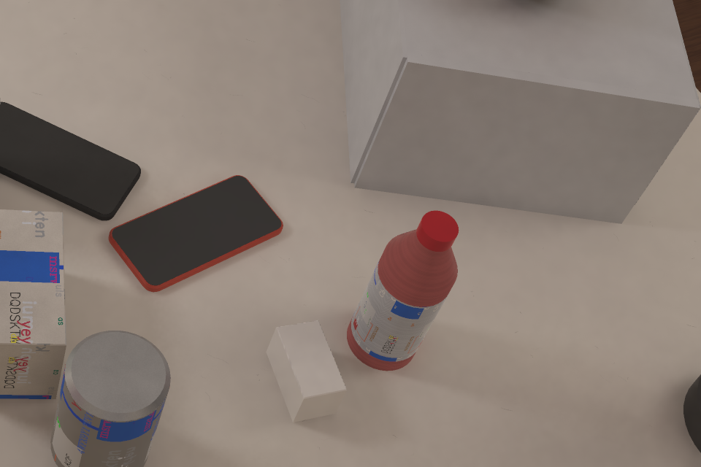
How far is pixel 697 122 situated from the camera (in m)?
1.468

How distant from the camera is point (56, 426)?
1012mm

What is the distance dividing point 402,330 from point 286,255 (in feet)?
0.485

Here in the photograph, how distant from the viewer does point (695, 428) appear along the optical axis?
1.201 metres

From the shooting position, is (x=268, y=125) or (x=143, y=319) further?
(x=268, y=125)

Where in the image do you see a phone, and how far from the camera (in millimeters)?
(195, 233), 1196 millimeters

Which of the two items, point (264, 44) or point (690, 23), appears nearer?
point (264, 44)

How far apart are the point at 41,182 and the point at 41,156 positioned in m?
0.029

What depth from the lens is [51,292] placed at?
1038mm

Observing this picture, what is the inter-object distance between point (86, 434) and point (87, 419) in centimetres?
1.9

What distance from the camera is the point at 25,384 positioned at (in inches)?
41.31

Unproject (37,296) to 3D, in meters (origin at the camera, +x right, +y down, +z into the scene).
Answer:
(-0.231, 0.047, 1.032)

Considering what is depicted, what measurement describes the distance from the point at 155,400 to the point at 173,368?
149 millimetres

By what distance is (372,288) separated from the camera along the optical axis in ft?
3.678

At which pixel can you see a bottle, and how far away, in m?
(404, 294), 1.088 m

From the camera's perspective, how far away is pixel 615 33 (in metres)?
1.252

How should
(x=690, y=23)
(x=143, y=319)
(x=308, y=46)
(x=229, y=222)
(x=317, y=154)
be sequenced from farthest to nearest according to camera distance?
1. (x=690, y=23)
2. (x=308, y=46)
3. (x=317, y=154)
4. (x=229, y=222)
5. (x=143, y=319)

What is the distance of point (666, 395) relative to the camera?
1.235 m

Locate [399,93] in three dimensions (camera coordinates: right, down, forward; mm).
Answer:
(41, -119, 1188)
